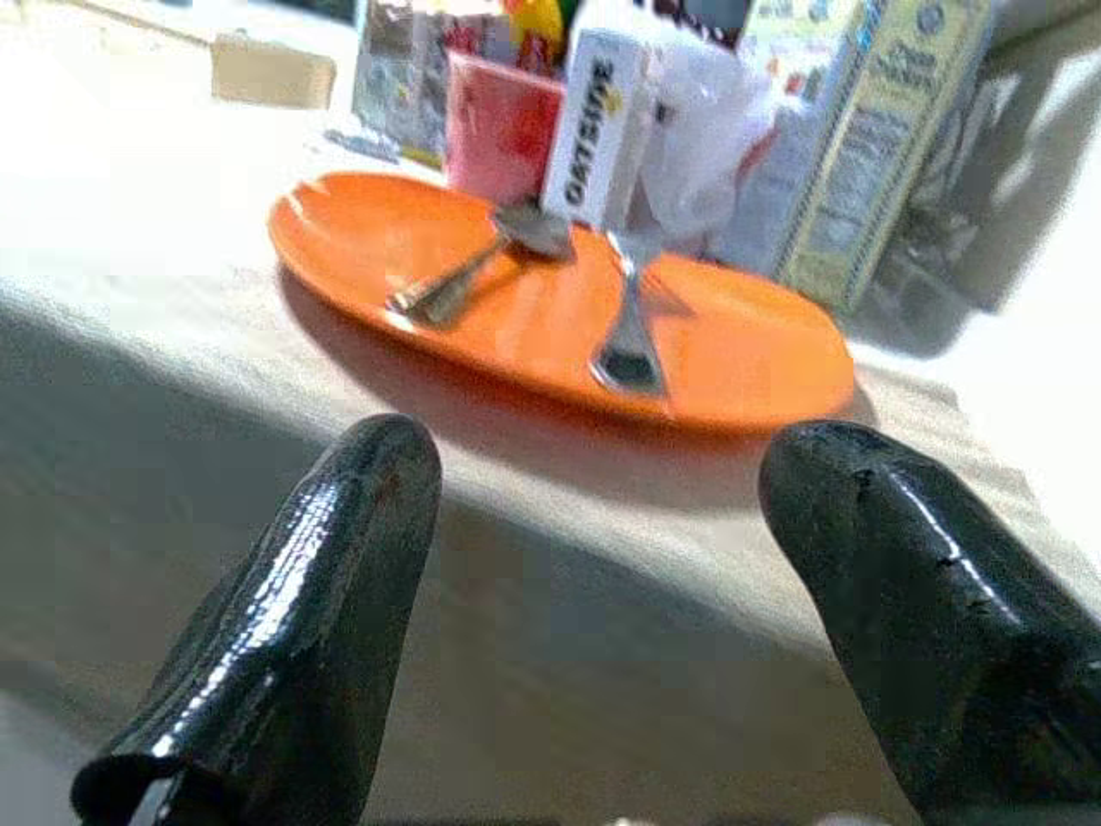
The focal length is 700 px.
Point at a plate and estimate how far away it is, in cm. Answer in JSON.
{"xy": [754, 360], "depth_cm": 25.4}
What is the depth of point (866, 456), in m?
0.080
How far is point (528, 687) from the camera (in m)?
0.150
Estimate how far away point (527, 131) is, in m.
0.439
